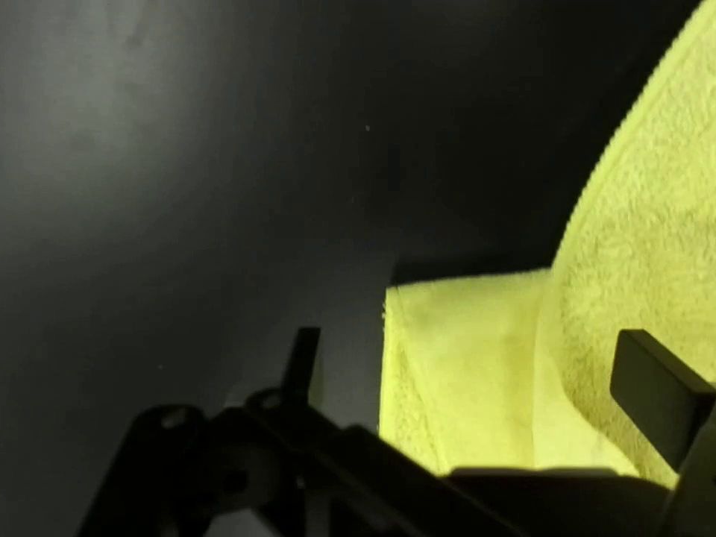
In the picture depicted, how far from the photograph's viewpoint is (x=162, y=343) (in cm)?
24.2

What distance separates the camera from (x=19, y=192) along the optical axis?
0.23m

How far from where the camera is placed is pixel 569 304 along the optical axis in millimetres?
199

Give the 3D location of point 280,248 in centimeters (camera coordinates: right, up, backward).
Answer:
(-3.1, 0.8, -21.9)

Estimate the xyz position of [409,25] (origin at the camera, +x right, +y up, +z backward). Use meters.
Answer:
(0.018, 0.082, -0.185)

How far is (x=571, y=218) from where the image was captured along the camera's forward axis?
19.4 cm

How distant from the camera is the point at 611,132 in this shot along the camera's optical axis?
18.6 centimetres

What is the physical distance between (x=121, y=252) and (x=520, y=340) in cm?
16.3

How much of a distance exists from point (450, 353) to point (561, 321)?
0.04 m

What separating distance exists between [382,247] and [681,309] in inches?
4.40

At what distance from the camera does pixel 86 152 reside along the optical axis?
0.718 feet

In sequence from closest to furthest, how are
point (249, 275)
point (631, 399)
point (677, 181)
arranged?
point (631, 399) < point (677, 181) < point (249, 275)

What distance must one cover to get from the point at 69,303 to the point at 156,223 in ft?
0.19

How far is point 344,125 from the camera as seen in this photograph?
19.9cm

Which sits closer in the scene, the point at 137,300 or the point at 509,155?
the point at 509,155

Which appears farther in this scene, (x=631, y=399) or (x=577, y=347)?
(x=577, y=347)

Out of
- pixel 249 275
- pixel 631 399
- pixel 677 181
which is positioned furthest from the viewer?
pixel 249 275

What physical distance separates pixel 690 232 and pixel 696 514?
0.14 meters

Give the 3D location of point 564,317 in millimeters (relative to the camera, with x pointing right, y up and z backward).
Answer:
(76, -18, -199)

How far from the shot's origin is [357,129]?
0.651 ft

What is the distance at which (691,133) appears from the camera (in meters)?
0.18

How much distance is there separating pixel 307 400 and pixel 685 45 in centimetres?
16.0
